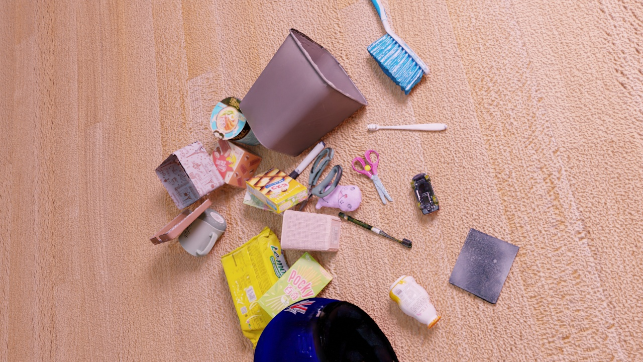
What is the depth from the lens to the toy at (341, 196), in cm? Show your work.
Edges: (317, 200), (361, 199)
Actual size across the line of sight ≈ 10.0 cm
Size in pixels = √((361 − 317)² + (200 − 199)²) = 44 px
Focal length ≈ 460 px
Depth = focal length × actual size ÷ size in pixels = 460 × 10.0 ÷ 44 = 104.5 cm
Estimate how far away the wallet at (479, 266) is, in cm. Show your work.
Edges: (495, 237), (471, 293)
Actual size across the line of sight ≈ 11.8 cm
Size in pixels = √((495 − 471)² + (293 − 237)²) = 61 px
Depth = focal length × actual size ÷ size in pixels = 460 × 11.8 ÷ 61 = 89.0 cm
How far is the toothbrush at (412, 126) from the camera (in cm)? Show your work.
Edges: (367, 126), (446, 126)
Actual size across the line of sight ≈ 17.6 cm
Size in pixels = 446 − 367 = 79 px
Depth = focal length × actual size ÷ size in pixels = 460 × 17.6 ÷ 79 = 102.5 cm
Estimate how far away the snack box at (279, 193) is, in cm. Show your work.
Edges: (244, 196), (308, 196)
Actual size across the line of sight ≈ 15.0 cm
Size in pixels = 308 − 244 = 64 px
Depth = focal length × actual size ÷ size in pixels = 460 × 15.0 ÷ 64 = 107.8 cm
